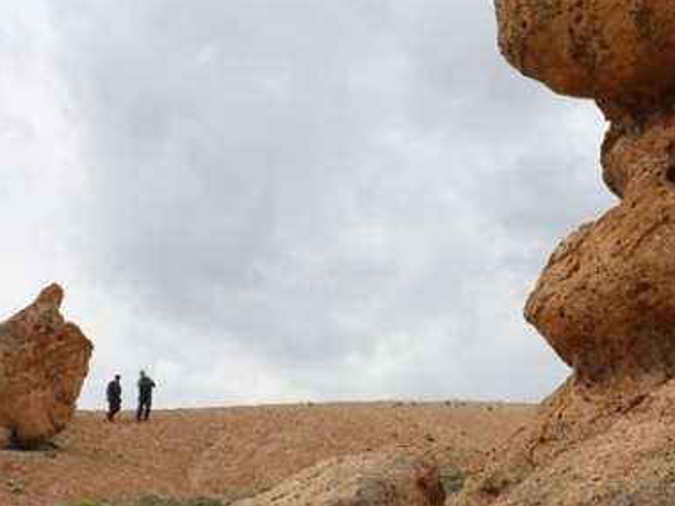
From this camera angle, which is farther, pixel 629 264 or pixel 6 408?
pixel 6 408

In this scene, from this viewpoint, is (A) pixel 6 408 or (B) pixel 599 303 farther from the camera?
(A) pixel 6 408

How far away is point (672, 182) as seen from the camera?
531 inches

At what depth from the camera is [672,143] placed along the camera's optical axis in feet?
44.7

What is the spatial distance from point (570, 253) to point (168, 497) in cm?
1923

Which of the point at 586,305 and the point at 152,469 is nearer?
the point at 586,305

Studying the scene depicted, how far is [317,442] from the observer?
38935 millimetres

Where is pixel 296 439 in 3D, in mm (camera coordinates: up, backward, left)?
(-5465, -39289, 1200)

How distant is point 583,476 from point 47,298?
27430 mm

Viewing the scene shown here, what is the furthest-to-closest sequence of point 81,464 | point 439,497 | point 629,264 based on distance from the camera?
1. point 81,464
2. point 439,497
3. point 629,264

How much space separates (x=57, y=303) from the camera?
36.7 m

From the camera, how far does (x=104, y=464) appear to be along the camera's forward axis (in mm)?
35529

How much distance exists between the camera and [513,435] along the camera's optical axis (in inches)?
571

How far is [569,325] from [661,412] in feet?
7.72

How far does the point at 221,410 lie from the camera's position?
45.3 meters

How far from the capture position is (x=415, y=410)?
45631 mm

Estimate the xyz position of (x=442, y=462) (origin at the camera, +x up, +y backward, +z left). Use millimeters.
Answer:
(-5758, -36754, -2893)

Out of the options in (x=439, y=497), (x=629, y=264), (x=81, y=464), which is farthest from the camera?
(x=81, y=464)

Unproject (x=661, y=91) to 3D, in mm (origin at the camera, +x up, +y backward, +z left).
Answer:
(1694, -13971, -3407)

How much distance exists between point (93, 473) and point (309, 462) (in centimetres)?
597

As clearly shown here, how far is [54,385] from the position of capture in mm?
36445

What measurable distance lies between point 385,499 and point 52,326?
856 inches

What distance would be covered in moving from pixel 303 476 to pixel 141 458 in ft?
66.5
